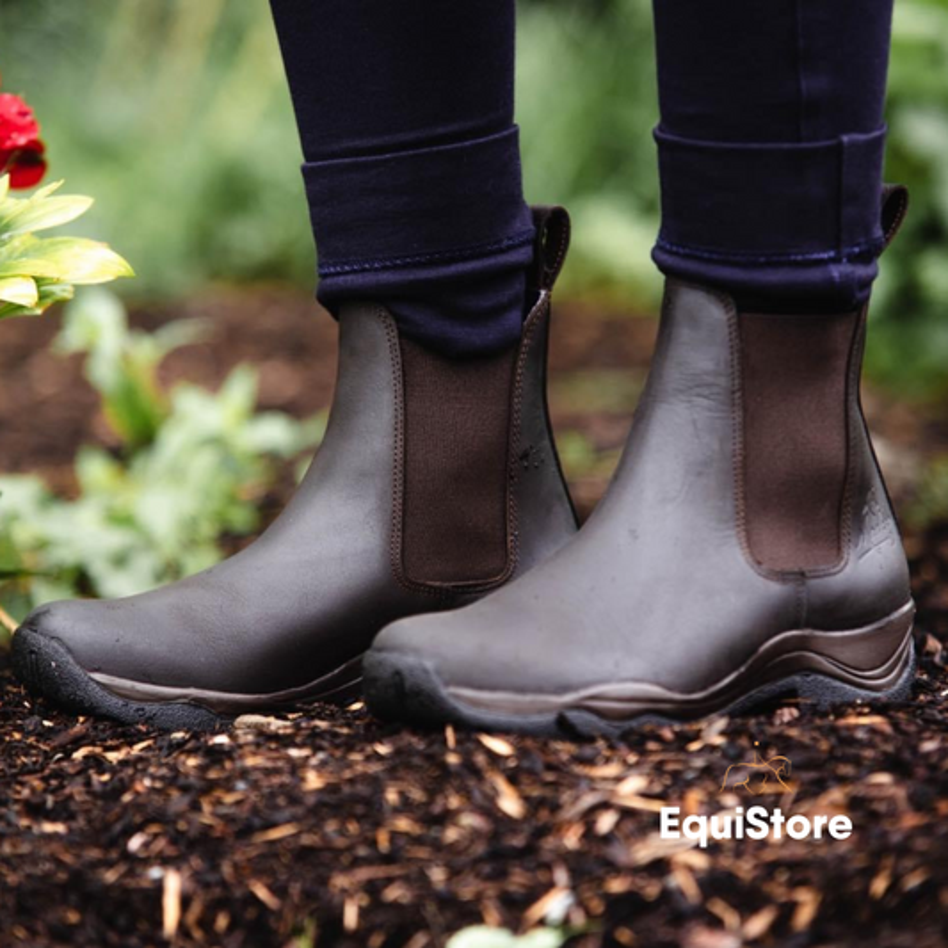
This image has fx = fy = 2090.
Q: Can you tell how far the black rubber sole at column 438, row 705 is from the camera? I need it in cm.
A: 102.4
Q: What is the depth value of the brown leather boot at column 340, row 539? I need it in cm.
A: 113.7
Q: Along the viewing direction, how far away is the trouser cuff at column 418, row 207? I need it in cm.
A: 111.5
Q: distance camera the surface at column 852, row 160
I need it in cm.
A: 104.8
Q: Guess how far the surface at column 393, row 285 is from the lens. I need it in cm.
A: 112.9
